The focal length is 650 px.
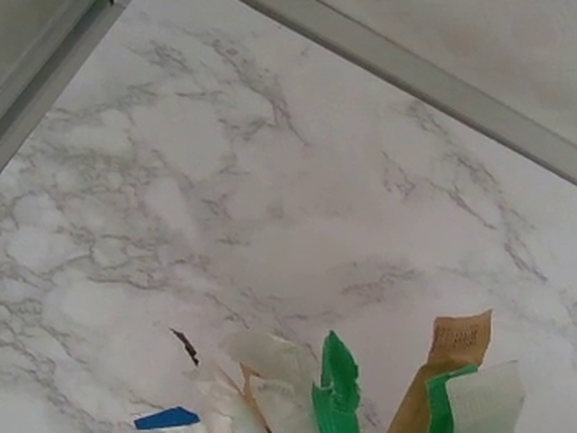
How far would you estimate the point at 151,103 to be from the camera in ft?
1.215

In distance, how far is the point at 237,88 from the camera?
1.238 feet

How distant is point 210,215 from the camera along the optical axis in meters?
0.351

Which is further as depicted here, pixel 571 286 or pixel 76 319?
pixel 571 286

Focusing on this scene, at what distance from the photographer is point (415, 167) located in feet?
1.211

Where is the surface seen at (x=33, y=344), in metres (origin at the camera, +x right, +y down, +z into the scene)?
(-0.129, 0.065, 0.323)

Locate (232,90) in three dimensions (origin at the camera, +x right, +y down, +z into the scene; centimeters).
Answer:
(-3.2, -7.1, 37.7)

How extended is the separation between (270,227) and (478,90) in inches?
6.11

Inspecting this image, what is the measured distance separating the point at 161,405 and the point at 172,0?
234 millimetres

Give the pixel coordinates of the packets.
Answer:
(334,392)

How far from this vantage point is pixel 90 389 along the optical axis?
1.042 feet

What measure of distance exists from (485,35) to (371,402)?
209 mm

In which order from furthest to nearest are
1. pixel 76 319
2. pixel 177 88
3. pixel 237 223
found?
pixel 177 88
pixel 237 223
pixel 76 319

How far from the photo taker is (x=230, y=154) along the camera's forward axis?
0.364m

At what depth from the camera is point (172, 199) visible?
13.90 inches

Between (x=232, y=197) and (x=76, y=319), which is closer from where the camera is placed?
(x=76, y=319)

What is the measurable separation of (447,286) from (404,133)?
0.092 meters

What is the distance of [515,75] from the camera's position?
14.82 inches
